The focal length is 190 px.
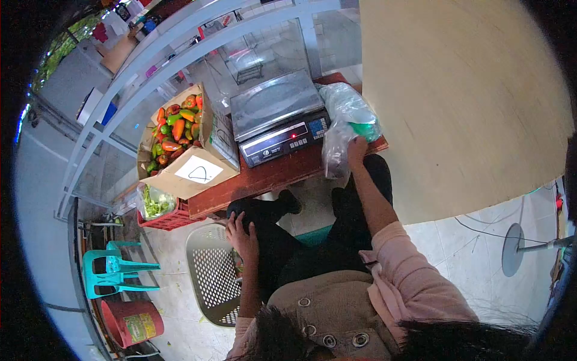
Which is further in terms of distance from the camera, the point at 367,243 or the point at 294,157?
the point at 294,157

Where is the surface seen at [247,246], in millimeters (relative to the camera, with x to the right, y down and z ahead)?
(-136, 192, 476)

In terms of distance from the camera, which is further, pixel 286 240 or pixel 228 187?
pixel 228 187

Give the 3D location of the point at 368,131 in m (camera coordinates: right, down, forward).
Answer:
(0.278, -0.175, 0.660)

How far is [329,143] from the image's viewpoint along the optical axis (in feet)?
1.872

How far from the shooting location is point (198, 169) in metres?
0.558

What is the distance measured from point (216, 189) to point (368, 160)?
0.584 m

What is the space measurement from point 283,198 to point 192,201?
481 mm

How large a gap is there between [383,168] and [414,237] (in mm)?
628

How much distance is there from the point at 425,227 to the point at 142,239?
2285mm

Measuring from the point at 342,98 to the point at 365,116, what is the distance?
0.117m

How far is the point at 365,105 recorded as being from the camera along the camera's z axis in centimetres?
64.2

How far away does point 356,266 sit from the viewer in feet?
1.283

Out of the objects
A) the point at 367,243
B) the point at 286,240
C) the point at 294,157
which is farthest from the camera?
the point at 294,157

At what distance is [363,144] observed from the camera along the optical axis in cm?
54.9

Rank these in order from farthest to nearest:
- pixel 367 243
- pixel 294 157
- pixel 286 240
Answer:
pixel 294 157 → pixel 286 240 → pixel 367 243

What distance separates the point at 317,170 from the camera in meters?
0.659

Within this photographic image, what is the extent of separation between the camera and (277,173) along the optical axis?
26.52 inches

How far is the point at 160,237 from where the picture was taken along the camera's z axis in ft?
3.882

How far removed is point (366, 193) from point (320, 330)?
1.139 ft

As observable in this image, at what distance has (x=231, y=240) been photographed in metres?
0.514

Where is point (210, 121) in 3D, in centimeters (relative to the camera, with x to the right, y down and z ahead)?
(-27.7, -18.0, 53.3)
